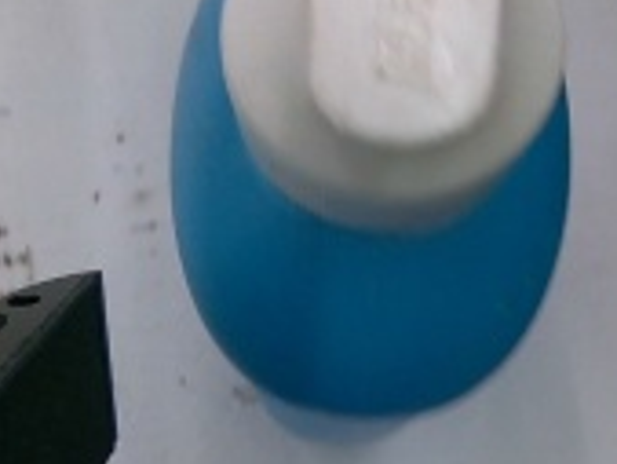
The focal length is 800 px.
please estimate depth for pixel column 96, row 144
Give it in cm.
~27.4 cm.
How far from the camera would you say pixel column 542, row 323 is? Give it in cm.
~25.7 cm.
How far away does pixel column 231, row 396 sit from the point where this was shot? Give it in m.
~0.251 m.
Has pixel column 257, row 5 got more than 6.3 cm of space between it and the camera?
Yes.
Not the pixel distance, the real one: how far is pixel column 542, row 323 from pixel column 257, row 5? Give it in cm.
~18.1 cm.
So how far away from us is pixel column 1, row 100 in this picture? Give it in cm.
~27.8 cm.
